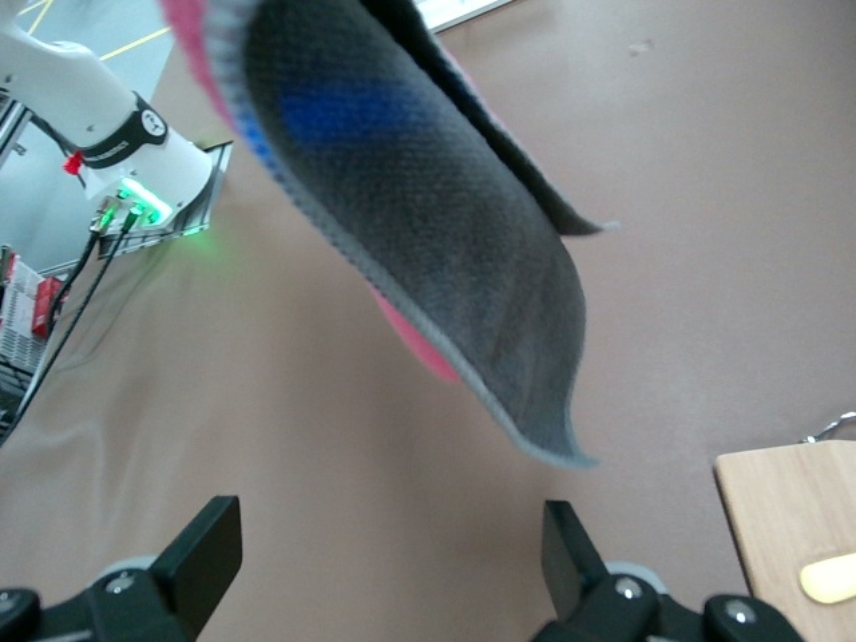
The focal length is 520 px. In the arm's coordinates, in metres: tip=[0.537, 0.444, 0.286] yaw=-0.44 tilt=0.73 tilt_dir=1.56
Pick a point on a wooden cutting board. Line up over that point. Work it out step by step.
Wooden cutting board: pixel (789, 498)
Spot straight below the gripper: (547, 576)
Error right in the image ≈ 0.175 m
Error up in the image ≈ 0.039 m
Image right, in the arm's axes = (cos(yaw), sin(yaw)) = (cos(-0.44), sin(-0.44)) = (0.905, -0.426)
Image up, in the arm's axes = (-sin(yaw), cos(yaw)) = (0.426, 0.905)
Move = error right × image right + error up × image up = 0.175 × (0.905, -0.426) + 0.039 × (0.426, 0.905) = (0.175, -0.039) m
Goal = tip + move = (0.537, 0.444) + (0.175, -0.039) = (0.712, 0.405) m
Length of the move = √(0.175² + (-0.039)²) = 0.179 m
Lined up already (within 0.02 m)? 0.179 ≥ 0.02, so no
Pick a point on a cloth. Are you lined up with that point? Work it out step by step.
Cloth: pixel (345, 96)
Spot straight below the gripper: (547, 576)
Error right in the image ≈ 0.034 m, after correcting for the viewing angle (in raw pixels, the point is left of the landing spot)
Error up in the image ≈ 0.054 m
Image right, in the arm's axes = (cos(yaw), sin(yaw)) = (cos(-0.44), sin(-0.44)) = (0.905, -0.426)
Image up, in the arm's axes = (-sin(yaw), cos(yaw)) = (0.426, 0.905)
Move = error right × image right + error up × image up = 0.034 × (0.905, -0.426) + 0.054 × (0.426, 0.905) = (0.054, 0.034) m
Goal = tip + move = (0.537, 0.444) + (0.054, 0.034) = (0.591, 0.478) m
Length of the move = √(0.054² + 0.034²) = 0.064 m
Lined up (within 0.02 m)? 0.064 ≥ 0.02, so no
